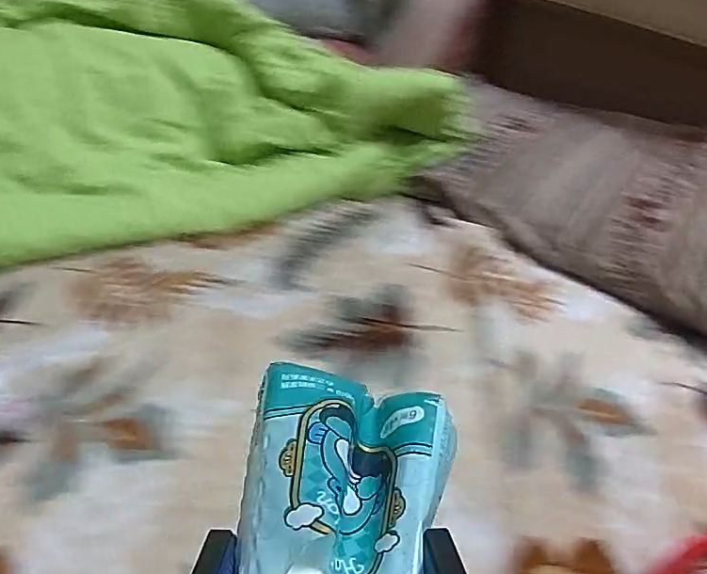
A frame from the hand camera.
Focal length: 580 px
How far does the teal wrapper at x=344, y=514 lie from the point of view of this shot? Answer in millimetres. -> 108 millimetres
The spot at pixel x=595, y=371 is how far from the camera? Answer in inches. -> 18.8 inches
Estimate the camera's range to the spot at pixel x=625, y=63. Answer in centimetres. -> 79.5 centimetres
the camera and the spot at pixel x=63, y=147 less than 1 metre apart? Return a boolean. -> true
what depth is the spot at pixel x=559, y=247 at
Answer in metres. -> 0.659 metres
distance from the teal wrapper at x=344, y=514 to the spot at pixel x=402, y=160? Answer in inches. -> 28.2 inches
